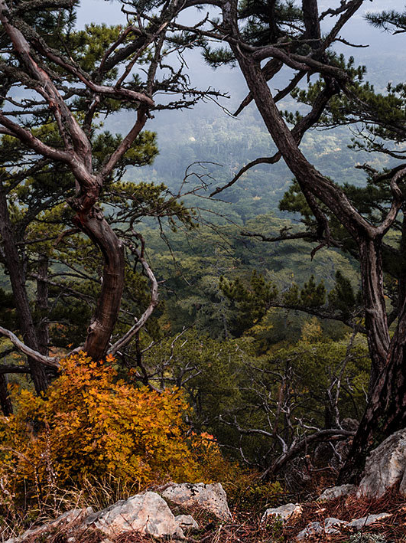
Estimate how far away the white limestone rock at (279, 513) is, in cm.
219.7
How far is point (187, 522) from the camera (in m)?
2.158
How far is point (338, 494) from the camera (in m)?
2.406
